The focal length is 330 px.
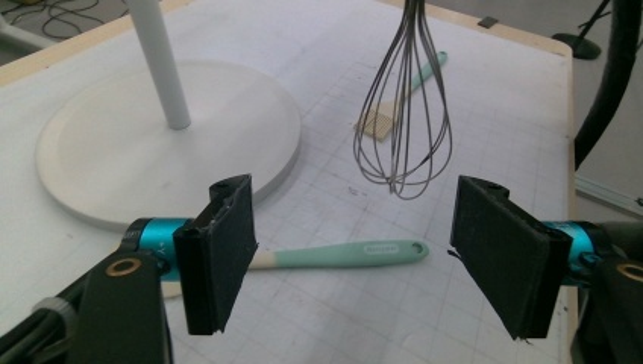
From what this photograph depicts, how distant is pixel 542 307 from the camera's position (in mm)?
73

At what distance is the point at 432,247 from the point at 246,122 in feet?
0.61

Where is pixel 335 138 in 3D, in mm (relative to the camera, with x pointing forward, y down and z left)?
(301, -39, -13)

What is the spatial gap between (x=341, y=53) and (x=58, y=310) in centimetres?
39.2

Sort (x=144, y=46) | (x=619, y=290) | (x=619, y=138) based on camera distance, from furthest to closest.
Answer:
(x=619, y=138) → (x=144, y=46) → (x=619, y=290)

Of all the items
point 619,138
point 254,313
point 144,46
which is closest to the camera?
point 254,313

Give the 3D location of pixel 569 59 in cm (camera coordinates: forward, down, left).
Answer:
(46.6, -17.4, -35.3)

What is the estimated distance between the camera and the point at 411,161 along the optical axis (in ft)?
0.96

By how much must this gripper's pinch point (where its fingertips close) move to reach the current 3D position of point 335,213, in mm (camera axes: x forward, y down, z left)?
(134, 16, -1)

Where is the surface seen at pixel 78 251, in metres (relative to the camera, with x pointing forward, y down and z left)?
(0.211, 0.045, 0.158)

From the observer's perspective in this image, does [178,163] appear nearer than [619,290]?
No

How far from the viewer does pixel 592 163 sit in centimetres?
122.8

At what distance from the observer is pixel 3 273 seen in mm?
198

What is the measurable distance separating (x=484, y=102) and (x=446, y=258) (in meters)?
0.21

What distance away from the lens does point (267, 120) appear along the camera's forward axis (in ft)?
0.96

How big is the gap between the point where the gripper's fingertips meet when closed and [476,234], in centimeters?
4.1

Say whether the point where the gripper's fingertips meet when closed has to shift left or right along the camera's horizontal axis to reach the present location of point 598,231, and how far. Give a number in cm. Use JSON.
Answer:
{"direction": "right", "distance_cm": 5.7}

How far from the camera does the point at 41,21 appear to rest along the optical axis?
1.62 m

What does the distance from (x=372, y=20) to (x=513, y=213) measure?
462 millimetres

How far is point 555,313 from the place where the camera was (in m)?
0.21

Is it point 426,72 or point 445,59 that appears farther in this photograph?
point 445,59

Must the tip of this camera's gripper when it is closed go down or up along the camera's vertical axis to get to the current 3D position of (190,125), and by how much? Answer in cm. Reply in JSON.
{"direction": "up", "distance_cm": 5.6}

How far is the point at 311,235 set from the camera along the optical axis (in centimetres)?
23.3

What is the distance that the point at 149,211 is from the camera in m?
0.22

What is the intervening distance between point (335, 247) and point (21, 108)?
0.31 metres

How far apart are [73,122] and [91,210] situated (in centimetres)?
10.0
